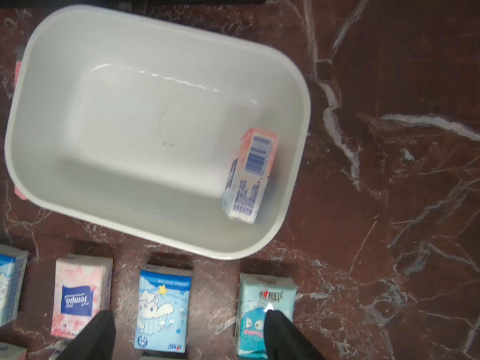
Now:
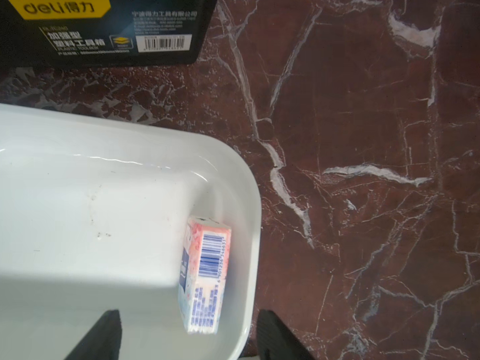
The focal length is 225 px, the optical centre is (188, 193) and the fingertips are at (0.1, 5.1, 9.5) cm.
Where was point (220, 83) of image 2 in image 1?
[285, 24]
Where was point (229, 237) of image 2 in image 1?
[276, 144]
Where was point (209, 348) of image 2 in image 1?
[244, 235]
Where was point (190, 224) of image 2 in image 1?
[242, 136]
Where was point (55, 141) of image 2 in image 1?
[142, 58]
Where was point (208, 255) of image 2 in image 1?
[255, 154]
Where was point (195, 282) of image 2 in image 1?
[241, 175]
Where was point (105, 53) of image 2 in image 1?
out of view
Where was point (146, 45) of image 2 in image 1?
out of view
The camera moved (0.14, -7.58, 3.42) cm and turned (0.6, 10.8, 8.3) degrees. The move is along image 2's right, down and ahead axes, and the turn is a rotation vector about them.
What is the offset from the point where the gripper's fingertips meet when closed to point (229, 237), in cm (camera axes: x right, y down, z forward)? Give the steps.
Match in image 1: (276, 144)
Lens distortion: small
With the camera's turn undone = (276, 144) rotated by (-0.6, -10.8, -8.3) degrees = (223, 140)
Parallax in y = 140 - 237 = -97 px
Pixels from centre = 140 - 193 = -53 px
Depth = (focal length · move down - pixels from centre · move ahead) / parallax = (225 · (-7.58) - (-53) · 3.42) / (-97) = (-1705.5 - (-181.26)) / (-97) = -1524.24 / (-97) = 15.7 cm
Right of the camera ≈ 2.9 cm
Down from the camera ≈ 2.9 cm
Offset = (right, down, depth) - fingertips = (2.9, 2.9, 15.7) - (0.1, 5.1, 9.5) = (2.8, -2.2, 6.2) cm
Between the fingers? no
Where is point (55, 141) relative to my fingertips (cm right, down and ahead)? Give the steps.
Match in image 1: (142, 58)
Lens distortion: small, but non-square pixels can throw off triangulation
Depth ≈ 18.1 cm
Right of the camera ≈ -10.7 cm
Down from the camera ≈ -4.0 cm
Offset = (right, down, depth) - fingertips = (-10.7, -4.0, 18.1) - (0.1, 5.1, 9.5) = (-10.8, -9.1, 8.6) cm
Between the fingers? no
